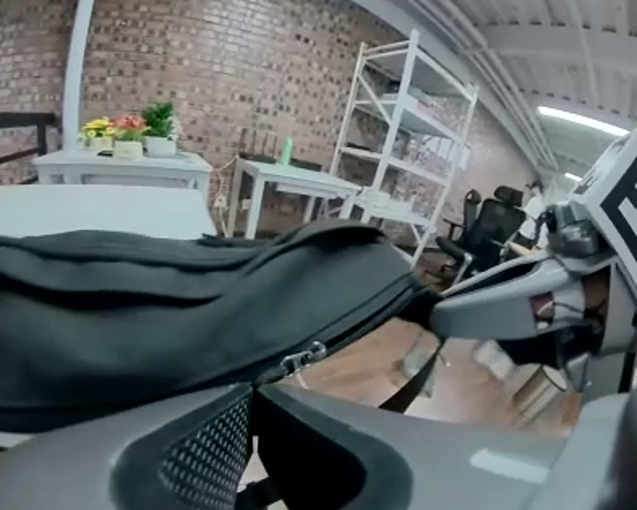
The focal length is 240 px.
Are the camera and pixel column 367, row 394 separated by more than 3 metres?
no
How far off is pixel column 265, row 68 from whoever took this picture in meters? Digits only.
1.6
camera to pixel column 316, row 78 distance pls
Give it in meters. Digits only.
1.9
